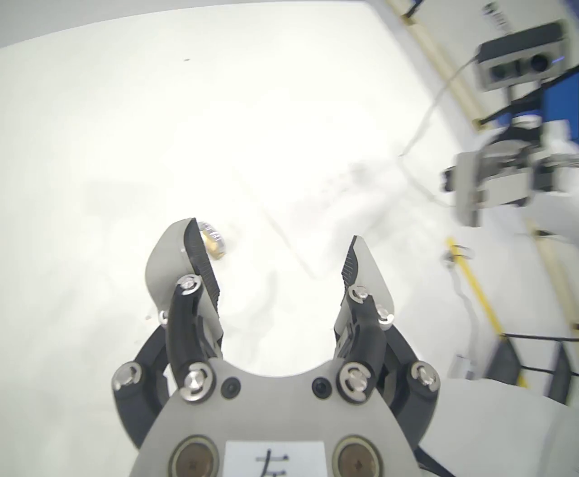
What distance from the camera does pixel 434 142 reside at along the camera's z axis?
1.706 feet

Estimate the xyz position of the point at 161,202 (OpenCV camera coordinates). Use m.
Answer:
(-0.137, -0.042, 0.245)

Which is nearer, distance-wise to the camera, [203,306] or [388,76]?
[203,306]

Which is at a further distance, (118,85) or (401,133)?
(401,133)

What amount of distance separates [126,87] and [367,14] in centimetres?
61.9

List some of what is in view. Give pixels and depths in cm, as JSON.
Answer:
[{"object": "label", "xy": [274, 458], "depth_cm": 4.6}]

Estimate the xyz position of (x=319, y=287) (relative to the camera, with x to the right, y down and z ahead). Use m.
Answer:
(0.054, 0.069, 0.311)

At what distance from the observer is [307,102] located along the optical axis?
36.2 centimetres

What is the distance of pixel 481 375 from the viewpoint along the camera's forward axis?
1.529 ft

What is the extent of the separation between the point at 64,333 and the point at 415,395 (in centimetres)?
28.0

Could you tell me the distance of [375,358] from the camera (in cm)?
6.9

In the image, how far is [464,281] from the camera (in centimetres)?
48.6

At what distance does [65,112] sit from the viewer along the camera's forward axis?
218 millimetres

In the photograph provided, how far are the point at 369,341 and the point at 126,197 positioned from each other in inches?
10.51

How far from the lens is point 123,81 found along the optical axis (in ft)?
0.82

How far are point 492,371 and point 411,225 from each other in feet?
1.42

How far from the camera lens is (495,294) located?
55.1 cm

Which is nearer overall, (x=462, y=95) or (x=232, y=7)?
(x=232, y=7)
